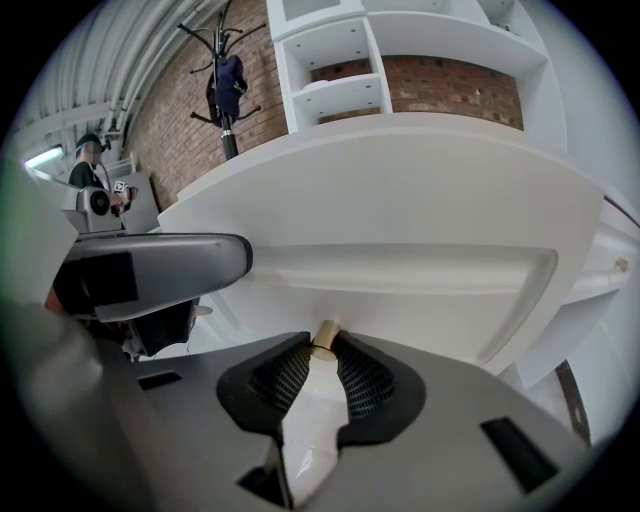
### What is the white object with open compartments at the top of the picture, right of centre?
It is a white shelving unit.

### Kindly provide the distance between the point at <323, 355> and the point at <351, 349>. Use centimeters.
2.4 cm

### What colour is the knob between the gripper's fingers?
The knob is a brassy gold colour.

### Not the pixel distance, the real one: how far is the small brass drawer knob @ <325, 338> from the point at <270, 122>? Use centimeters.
99.6 cm

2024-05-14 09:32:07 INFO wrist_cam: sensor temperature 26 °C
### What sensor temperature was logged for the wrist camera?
26 °C

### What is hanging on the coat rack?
A dark blue garment is hanging on the coat rack.

